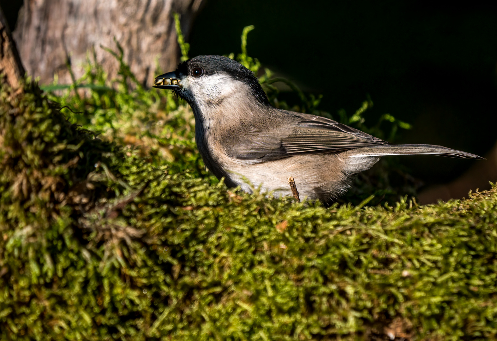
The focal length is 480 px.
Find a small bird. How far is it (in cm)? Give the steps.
Location: (273, 135)
Opposite edges: (156, 85), (482, 157)
Apparent size = √((482 − 156)² + (157 − 85)²) = 334 px
Actual size ≈ 12.0 cm
Depth = focal length × actual size ÷ apparent size = 480 × 12.0 ÷ 334 = 17.2 cm
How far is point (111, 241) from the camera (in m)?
0.105
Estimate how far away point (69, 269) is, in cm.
10.4
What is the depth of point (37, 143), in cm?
10.8
